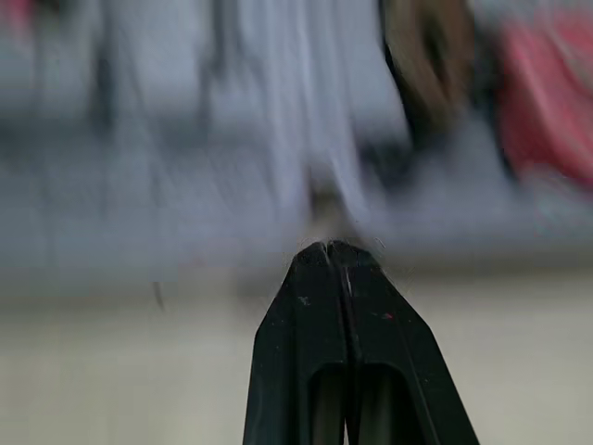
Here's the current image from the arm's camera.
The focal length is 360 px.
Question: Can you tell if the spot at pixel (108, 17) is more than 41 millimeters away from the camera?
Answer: yes

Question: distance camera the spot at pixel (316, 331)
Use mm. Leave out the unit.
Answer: 61

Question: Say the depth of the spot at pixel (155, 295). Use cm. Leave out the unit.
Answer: 9.5

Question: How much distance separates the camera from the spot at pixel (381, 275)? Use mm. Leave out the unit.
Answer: 76

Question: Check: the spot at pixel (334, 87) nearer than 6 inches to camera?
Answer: yes

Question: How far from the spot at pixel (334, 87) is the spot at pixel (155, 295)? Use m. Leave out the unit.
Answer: 0.072

